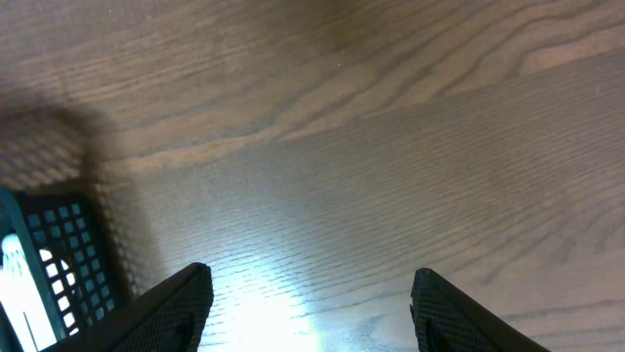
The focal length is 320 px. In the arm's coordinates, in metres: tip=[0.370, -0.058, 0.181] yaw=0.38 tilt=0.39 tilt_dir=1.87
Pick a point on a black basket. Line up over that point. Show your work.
Black basket: pixel (53, 221)
Where the gripper would land: (304, 205)
Gap right in the image: about -0.184 m
Gap up in the image: about -0.004 m
Image right, in the arm's axes = (cos(yaw), sin(yaw)) = (cos(0.38), sin(0.38)) = (0.929, 0.371)
Image up, in the arm's axes = (-sin(yaw), cos(yaw)) = (-0.371, 0.929)
Move = gap right * image right + gap up * image up = -0.184 * (0.929, 0.371) + (-0.004) * (-0.371, 0.929) = (-0.169, -0.072) m
Goal = tip + move = (0.370, -0.058) + (-0.169, -0.072) = (0.201, -0.130) m
Distance to move = sqrt((-0.169)^2 + (-0.072)^2) = 0.184 m
Already lined up (within 0.02 m)? 0.184 >= 0.02, so no
